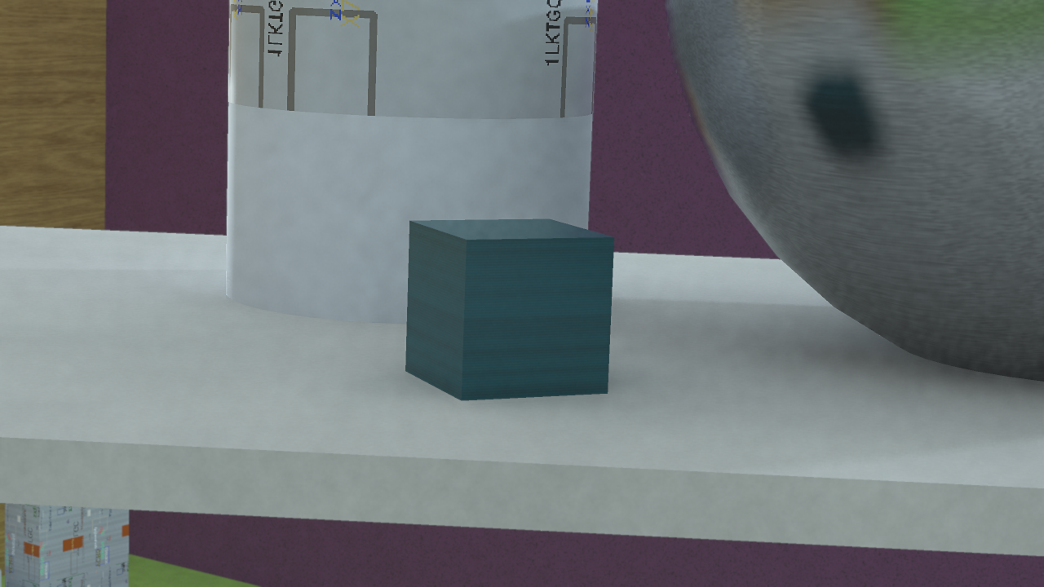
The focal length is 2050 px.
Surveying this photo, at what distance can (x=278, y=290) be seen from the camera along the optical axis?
40.4cm

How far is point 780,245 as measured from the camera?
37.4cm

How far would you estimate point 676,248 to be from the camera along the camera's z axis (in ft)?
12.423

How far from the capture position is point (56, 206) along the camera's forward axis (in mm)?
4469

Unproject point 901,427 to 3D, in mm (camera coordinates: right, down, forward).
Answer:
(59, 21, 316)

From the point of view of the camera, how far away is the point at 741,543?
3.774 meters

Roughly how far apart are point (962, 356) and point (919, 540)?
0.285ft

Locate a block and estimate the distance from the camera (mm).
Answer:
(509, 307), 325 mm

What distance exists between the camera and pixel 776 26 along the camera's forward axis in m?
0.337

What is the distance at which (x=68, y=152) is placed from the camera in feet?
14.697

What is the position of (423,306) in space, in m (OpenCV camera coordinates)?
(-0.016, 0.002, 0.339)

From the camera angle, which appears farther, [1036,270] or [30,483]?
[1036,270]

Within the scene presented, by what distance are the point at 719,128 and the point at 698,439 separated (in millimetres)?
80

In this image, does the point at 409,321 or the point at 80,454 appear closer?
the point at 80,454

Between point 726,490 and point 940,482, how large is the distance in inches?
1.16

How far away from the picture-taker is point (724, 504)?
0.928 feet

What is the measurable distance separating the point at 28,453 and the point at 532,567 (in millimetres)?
3791

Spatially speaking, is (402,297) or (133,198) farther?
(133,198)
